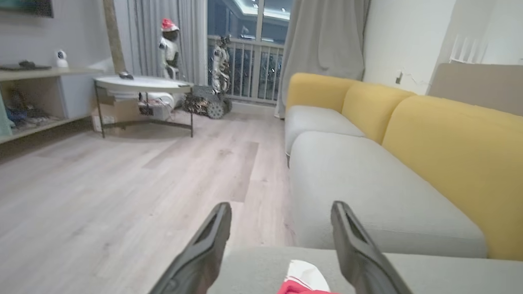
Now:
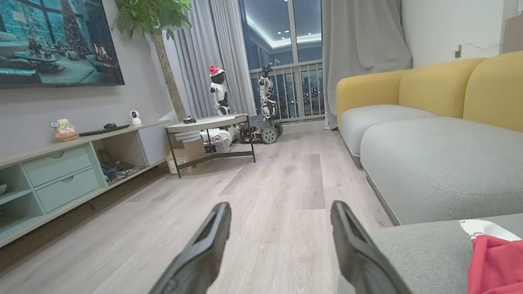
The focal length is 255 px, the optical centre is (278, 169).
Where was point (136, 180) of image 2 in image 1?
[49, 132]
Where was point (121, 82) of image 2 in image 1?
[49, 15]
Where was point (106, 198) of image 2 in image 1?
[9, 147]
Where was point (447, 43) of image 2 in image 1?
[393, 67]
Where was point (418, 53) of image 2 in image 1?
[370, 67]
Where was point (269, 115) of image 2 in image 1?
[219, 89]
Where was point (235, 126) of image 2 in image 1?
[179, 93]
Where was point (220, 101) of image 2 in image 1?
[168, 61]
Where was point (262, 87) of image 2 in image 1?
[216, 58]
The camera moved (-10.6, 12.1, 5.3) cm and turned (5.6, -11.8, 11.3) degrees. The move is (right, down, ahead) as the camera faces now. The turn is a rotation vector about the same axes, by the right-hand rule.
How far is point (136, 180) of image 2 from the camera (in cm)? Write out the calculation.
In image 1: (49, 132)
Lens distortion: too large to triangulate
Depth ≈ 242.9 cm
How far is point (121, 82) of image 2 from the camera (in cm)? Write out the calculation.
In image 1: (49, 15)
Lens distortion: too large to triangulate
Depth ≈ 226.4 cm
